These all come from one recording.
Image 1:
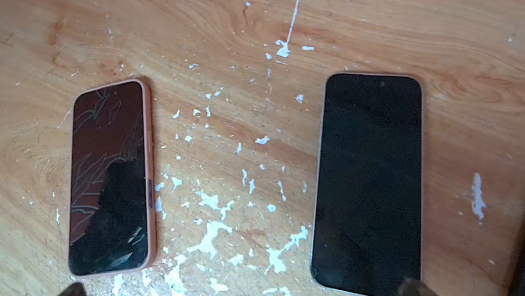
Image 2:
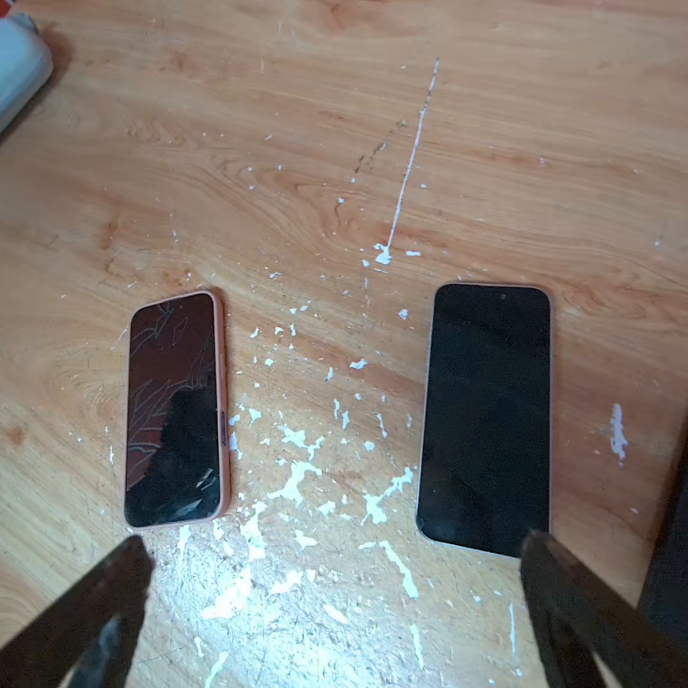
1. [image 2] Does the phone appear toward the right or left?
Right
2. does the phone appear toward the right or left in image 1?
Right
